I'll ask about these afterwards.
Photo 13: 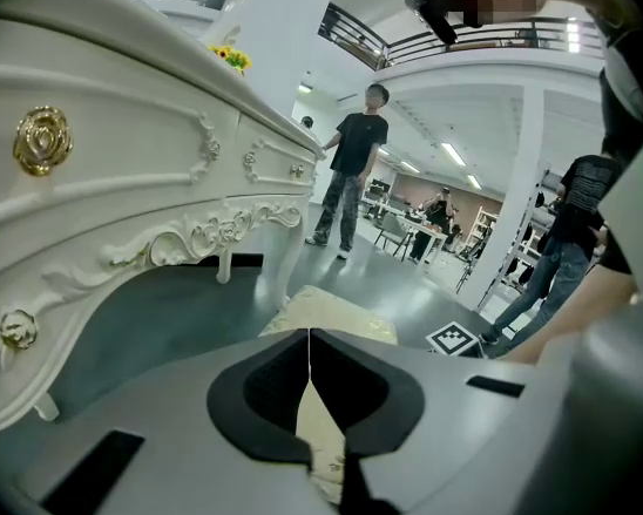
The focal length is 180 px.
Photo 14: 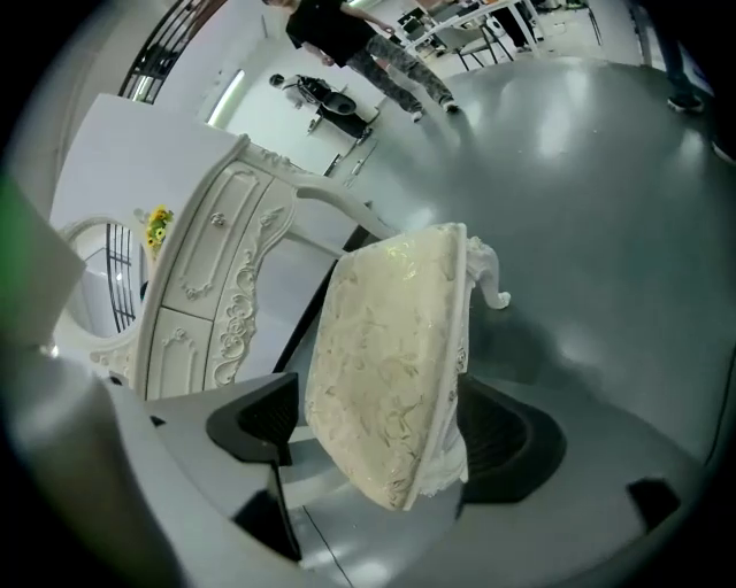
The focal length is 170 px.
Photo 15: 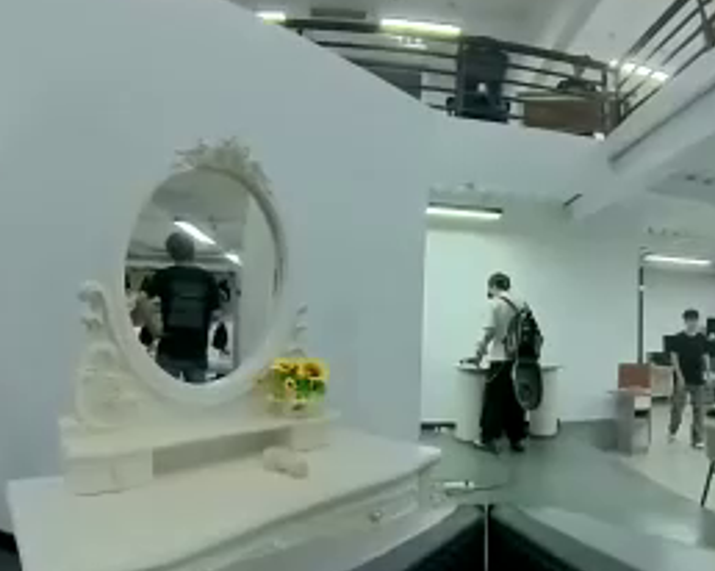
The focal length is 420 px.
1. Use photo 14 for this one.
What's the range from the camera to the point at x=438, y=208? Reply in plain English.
The image puts the point at x=438, y=208 at a depth of 75.0 cm.
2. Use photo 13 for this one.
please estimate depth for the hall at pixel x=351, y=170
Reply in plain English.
The camera is separated from the hall at pixel x=351, y=170 by 169.5 cm.
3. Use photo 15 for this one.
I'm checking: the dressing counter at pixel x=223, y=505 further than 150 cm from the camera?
no
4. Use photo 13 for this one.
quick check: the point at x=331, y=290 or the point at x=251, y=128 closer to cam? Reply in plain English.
Of the point at x=331, y=290 and the point at x=251, y=128, the camera is closer to the point at x=251, y=128.
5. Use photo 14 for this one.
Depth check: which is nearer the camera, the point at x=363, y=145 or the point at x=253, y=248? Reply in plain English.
Comparing how far the point at x=363, y=145 and the point at x=253, y=248 are from the camera, the nearer is the point at x=253, y=248.
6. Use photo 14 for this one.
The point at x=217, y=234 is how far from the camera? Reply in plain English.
Looking through the camera, the point at x=217, y=234 is about 29.6 cm away.
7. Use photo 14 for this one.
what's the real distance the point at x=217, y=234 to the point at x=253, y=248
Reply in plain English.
As the crow flies, the point at x=217, y=234 to the point at x=253, y=248 is 8.7 cm.
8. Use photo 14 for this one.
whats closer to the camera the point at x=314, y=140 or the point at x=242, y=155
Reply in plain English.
When the point at x=314, y=140 and the point at x=242, y=155 are compared by distance to the camera, the closer is the point at x=242, y=155.
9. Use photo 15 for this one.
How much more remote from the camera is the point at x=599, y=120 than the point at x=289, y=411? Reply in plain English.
The point at x=599, y=120 is farther from the camera than the point at x=289, y=411 by 220.8 cm.
